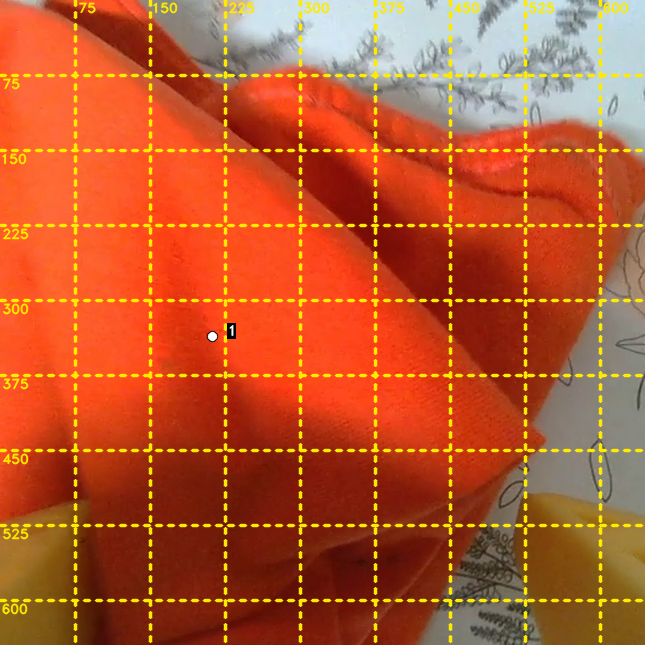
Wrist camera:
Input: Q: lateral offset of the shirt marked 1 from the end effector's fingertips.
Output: The off-center distance of the shirt marked 1 from the gripper centerline is 1.7 centimetres left.
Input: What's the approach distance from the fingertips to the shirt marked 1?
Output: The shirt marked 1 lies ahead of the gripper tips, along the gripper axis, by 0.5 centimetres.
